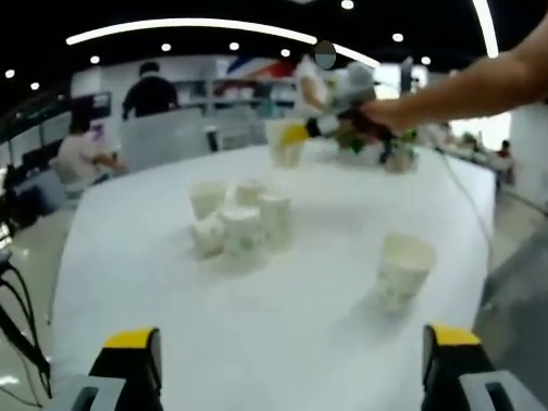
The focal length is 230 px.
<question>Is the spot at (289, 408) farther from the camera than the desk located at (282, 334), or is it the other way around?</question>
<answer>the desk located at (282, 334)</answer>
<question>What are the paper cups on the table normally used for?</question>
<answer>They are normally used for holding drinks.</answer>
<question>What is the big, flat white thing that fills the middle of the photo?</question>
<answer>A table</answer>
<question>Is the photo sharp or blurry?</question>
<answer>Blurry</answer>
<question>I want to know how far the spot at (211, 241) is from the camera. Give it in cm.</question>
<answer>approx. 34.5 centimetres</answer>
<question>Who's closer to the camera, the spot at (106, 237) or the single cup located at (402, 269)?</question>
<answer>the single cup located at (402, 269)</answer>
<question>Check which of the spot at (383, 70) and the spot at (134, 265) is farther from the camera.</question>
<answer>the spot at (383, 70)</answer>
